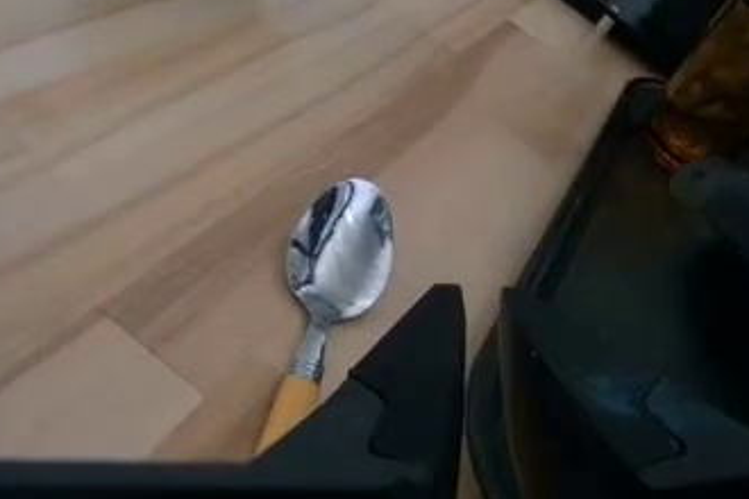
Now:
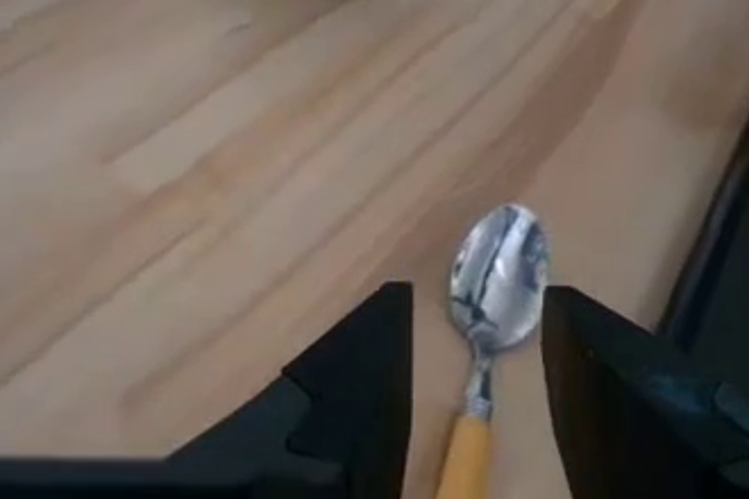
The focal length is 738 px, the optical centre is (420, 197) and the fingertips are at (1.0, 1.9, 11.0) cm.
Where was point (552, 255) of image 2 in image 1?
[395, 235]
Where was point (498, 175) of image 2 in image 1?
[344, 164]
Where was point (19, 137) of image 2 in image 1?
out of view
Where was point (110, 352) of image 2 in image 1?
out of view
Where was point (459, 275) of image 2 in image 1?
[298, 245]
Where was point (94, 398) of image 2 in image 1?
out of view
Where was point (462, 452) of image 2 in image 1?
[284, 410]
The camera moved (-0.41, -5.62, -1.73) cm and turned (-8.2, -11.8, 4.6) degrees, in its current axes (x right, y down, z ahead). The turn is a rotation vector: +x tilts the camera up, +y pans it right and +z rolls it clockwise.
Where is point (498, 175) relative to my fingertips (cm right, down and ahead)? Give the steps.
Match in image 1: (344, 164)
Lens distortion: small
Corrected for the turn = (344, 164) rotated by (8.2, 11.8, -4.6) degrees = (490, 57)
Disparity in y = 57 - 175 = -118 px
Pixels from centre = 57 - 197 = -140 px
Depth = (focal length * move down - pixels from centre * move ahead) / disparity = (738 * (-5.62) - (-140) * (-1.73)) / (-118) = (-4147.56 - 242.2) / (-118) = -4389.76 / (-118) = 37.2 cm
Right of the camera = (x - centre x) * depth / focal length = (498 - 420) * 37.2 / 738 = 3.9 cm
Down from the camera = (y - centre y) * depth / focal length = (175 - 197) * 37.2 / 738 = -1.1 cm
From the fingertips = (right, down, depth) - fingertips = (3.9, -1.1, 37.2) - (1.0, 1.9, 11.0) = (2.9, -3.0, 26.2) cm
Would the fingertips close on that exact spot? no
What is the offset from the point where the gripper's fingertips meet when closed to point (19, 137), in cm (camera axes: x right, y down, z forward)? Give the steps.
Match in image 1: out of view, so can't triangulate
Depth: about 30.6 cm
Right of the camera: about -16.8 cm
Down from the camera: about -2.5 cm
From the fingertips = (right, down, depth) - fingertips = (-16.8, -2.5, 30.6) - (1.0, 1.9, 11.0) = (-17.8, -4.4, 19.6) cm
Would the fingertips close on that exact spot? no
